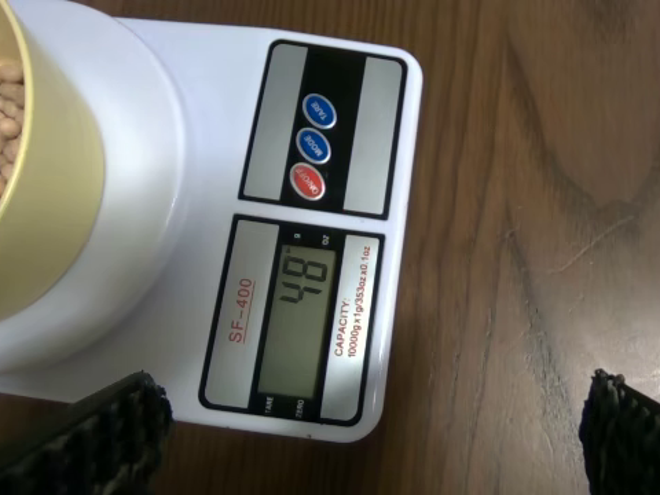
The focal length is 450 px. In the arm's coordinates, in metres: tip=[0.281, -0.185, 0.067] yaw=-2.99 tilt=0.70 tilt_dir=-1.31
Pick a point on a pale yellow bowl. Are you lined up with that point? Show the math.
Pale yellow bowl: pixel (35, 238)
Spot straight below the gripper: (394, 385)
Error right in the image ≈ -0.090 m
Error up in the image ≈ 0.039 m
Image right, in the arm's axes = (cos(yaw), sin(yaw)) = (cos(-2.99), sin(-2.99)) = (-0.989, -0.151)
Image up, in the arm's axes = (-sin(yaw), cos(yaw)) = (0.151, -0.989)
Move = error right * image right + error up * image up = -0.090 * (-0.989, -0.151) + 0.039 * (0.151, -0.989) = (0.095, -0.025) m
Target = tip + move = (0.281, -0.185) + (0.095, -0.025) = (0.376, -0.210) m
Distance to move = sqrt(0.095^2 + (-0.025)^2) = 0.098 m
Lined up (within 0.02 m)? 0.098 >= 0.02, so no
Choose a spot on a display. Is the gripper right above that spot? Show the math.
Display: pixel (303, 282)
Spot straight below the gripper: (394, 385)
Error right in the image ≈ -0.032 m
Error up in the image ≈ 0.036 m
Image right, in the arm's axes = (cos(yaw), sin(yaw)) = (cos(-2.99), sin(-2.99)) = (-0.989, -0.151)
Image up, in the arm's axes = (-sin(yaw), cos(yaw)) = (0.151, -0.989)
Move = error right * image right + error up * image up = -0.032 * (-0.989, -0.151) + 0.036 * (0.151, -0.989) = (0.037, -0.031) m
Target = tip + move = (0.281, -0.185) + (0.037, -0.031) = (0.318, -0.216) m
Distance to move = sqrt(0.037^2 + (-0.031)^2) = 0.048 m
Lined up (within 0.02 m)? 0.048 >= 0.02, so no
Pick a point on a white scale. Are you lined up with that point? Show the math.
White scale: pixel (257, 118)
Spot straight below the gripper: (394, 385)
Error right in the image ≈ -0.052 m
Error up in the image ≈ 0.099 m
Image right, in the arm's axes = (cos(yaw), sin(yaw)) = (cos(-2.99), sin(-2.99)) = (-0.989, -0.151)
Image up, in the arm's axes = (-sin(yaw), cos(yaw)) = (0.151, -0.989)
Move = error right * image right + error up * image up = -0.052 * (-0.989, -0.151) + 0.099 * (0.151, -0.989) = (0.066, -0.090) m
Target = tip + move = (0.281, -0.185) + (0.066, -0.090) = (0.347, -0.275) m
Distance to move = sqrt(0.066^2 + (-0.090)^2) = 0.112 m
Lined up (within 0.02 m)? 0.112 >= 0.02, so no
